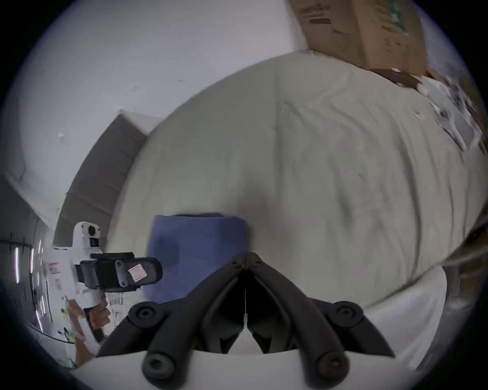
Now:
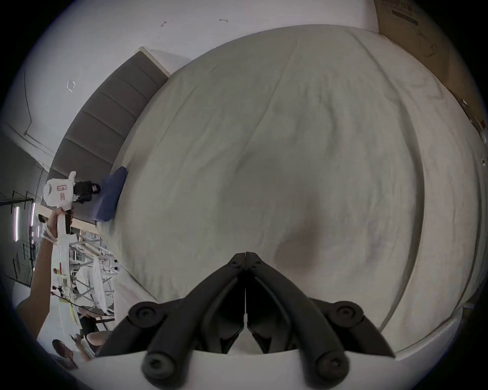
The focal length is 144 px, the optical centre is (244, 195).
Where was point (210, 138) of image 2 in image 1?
[172, 189]
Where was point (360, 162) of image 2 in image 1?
[239, 183]
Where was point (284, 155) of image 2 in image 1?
[203, 192]
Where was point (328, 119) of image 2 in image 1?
[227, 163]
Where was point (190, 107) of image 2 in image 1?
[162, 167]
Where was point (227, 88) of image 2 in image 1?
[182, 151]
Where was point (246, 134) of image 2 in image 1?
[189, 184]
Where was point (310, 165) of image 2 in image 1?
[214, 194]
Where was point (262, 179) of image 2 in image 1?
[194, 207]
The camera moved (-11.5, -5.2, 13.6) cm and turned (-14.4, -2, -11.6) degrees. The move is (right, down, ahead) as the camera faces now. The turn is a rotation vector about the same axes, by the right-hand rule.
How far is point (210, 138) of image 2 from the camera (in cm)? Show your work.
Match in image 1: (172, 189)
Lens distortion: too large to triangulate
Estimated depth ≈ 22.8 cm
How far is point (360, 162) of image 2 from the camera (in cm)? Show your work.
Match in image 1: (239, 183)
Lens distortion: too large to triangulate
Estimated depth ≈ 12.3 cm
